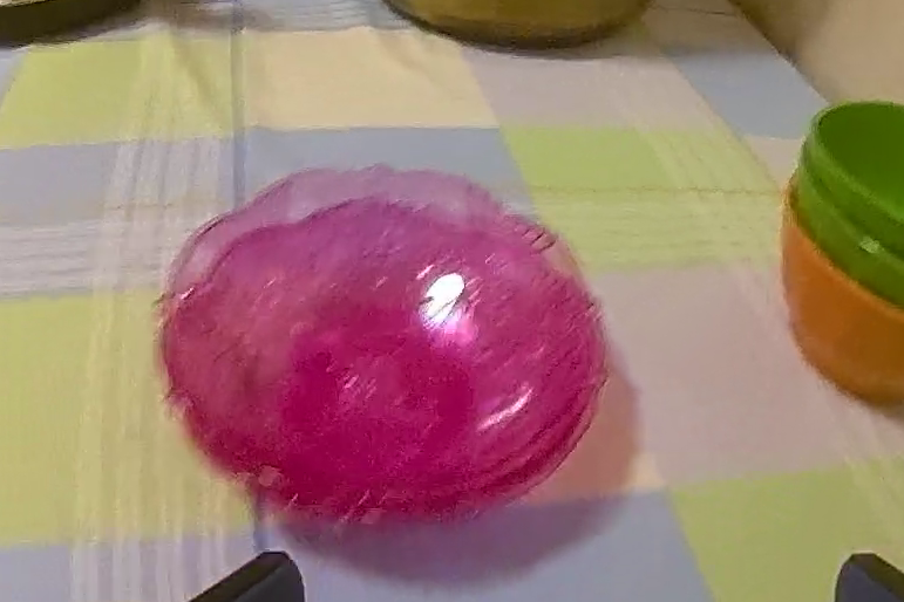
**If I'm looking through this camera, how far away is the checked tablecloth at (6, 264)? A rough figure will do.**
Looks like 40 cm.

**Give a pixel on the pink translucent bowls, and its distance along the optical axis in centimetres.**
(383, 346), 38 cm

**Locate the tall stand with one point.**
I don't see the tall stand anywhere in the frame.

